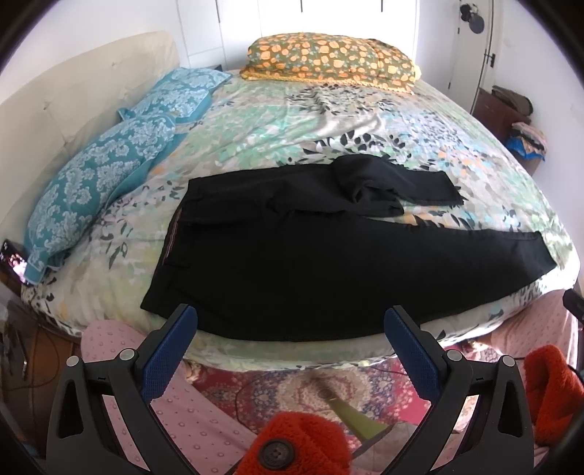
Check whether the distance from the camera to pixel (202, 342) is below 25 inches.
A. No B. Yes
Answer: B
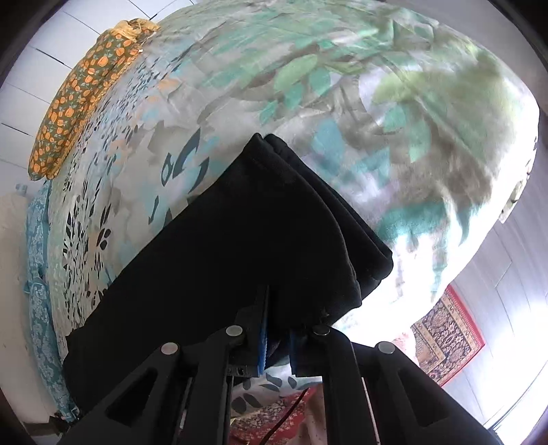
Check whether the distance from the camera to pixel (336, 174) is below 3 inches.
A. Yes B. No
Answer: B
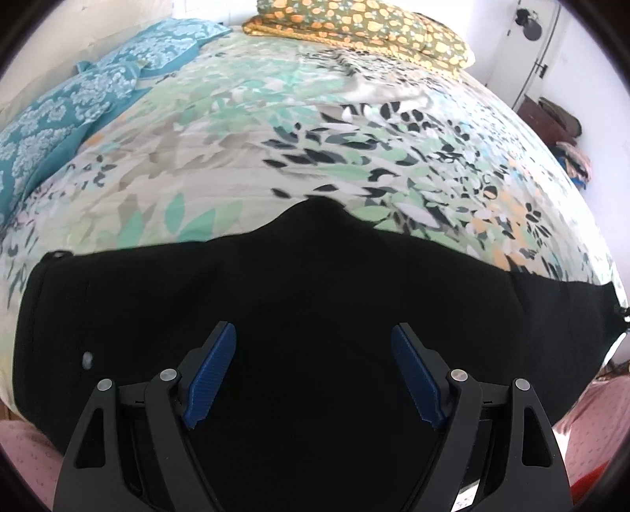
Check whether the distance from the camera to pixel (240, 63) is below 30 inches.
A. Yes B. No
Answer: A
